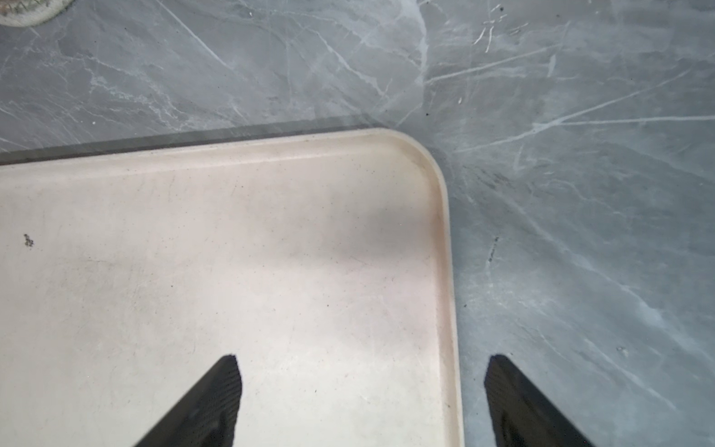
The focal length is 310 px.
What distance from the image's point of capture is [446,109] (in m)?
0.16

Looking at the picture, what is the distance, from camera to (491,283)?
0.535 feet

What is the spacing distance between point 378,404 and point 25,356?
0.22 m

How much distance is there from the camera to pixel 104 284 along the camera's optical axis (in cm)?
19.2

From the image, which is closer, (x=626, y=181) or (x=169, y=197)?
(x=626, y=181)

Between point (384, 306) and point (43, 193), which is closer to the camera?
point (384, 306)

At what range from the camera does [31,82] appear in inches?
7.58

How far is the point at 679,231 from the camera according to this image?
0.15 m

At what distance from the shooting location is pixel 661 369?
15.5 centimetres

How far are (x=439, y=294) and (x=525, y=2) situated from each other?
15.0 cm

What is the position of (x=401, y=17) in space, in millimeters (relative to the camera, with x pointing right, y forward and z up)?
(24, 159, 106)

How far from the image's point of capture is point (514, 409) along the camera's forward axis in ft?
0.26

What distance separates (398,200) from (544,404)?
4.13 inches

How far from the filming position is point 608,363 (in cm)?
15.8

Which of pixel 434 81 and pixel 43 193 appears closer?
pixel 434 81

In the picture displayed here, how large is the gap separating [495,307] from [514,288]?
0.01m

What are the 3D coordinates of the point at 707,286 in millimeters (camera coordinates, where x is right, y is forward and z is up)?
(174, 149, -29)

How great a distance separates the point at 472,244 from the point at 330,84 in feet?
0.37

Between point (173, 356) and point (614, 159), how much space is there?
10.33 inches

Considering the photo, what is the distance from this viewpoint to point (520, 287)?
161 millimetres

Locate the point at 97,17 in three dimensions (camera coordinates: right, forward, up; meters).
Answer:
(-0.159, 0.183, 0.118)
